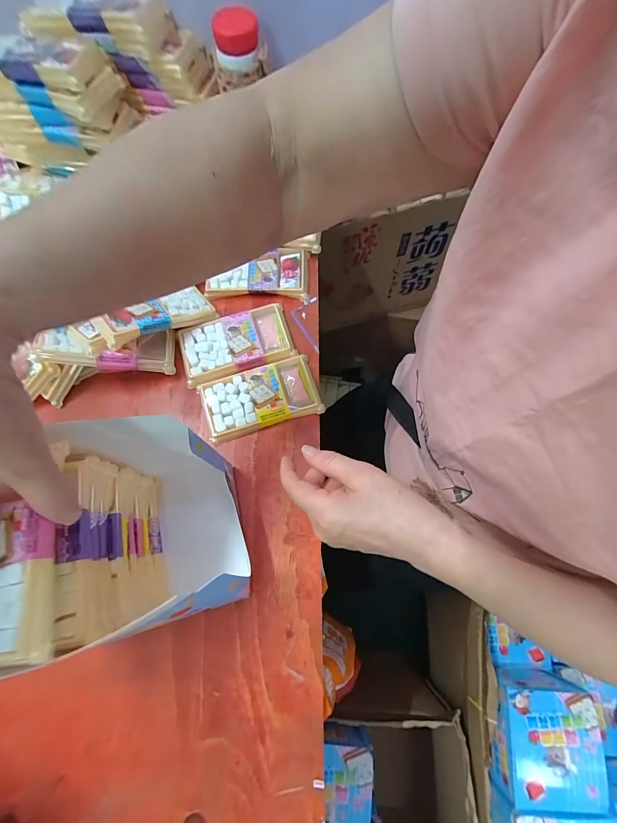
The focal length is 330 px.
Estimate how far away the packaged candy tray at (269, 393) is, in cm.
39.7
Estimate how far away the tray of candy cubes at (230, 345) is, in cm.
41.8
